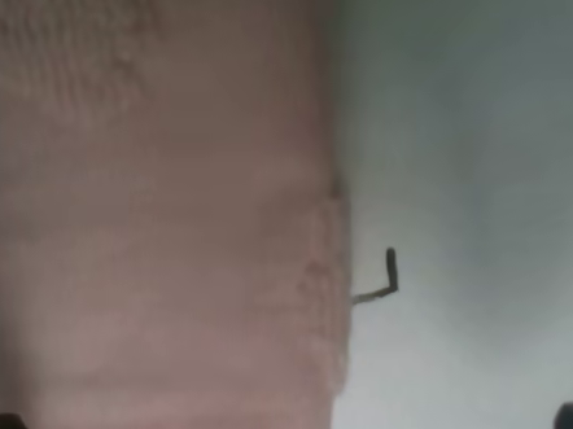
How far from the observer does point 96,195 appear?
13.3 cm

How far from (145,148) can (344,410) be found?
62 mm

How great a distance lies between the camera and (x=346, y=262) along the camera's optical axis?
0.459 feet

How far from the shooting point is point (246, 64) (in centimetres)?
12.8

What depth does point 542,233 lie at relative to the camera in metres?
0.14

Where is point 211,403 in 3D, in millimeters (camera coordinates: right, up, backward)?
(-14, -36, -147)

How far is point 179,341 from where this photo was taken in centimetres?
14.3

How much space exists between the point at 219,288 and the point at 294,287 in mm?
14

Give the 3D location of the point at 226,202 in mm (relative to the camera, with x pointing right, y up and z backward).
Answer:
(-10, 2, -136)

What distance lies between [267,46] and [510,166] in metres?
0.05

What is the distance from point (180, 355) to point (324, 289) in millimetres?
29

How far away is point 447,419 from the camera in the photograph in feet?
0.50

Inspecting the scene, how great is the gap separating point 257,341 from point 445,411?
4.0 cm

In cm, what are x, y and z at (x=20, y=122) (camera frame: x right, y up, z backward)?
(-4.3, 1.5, -12.8)

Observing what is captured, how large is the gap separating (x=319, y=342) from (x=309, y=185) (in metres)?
0.03

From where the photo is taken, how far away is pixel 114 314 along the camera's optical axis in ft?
0.46

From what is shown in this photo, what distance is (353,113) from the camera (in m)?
0.13

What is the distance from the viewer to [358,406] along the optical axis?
0.491 feet
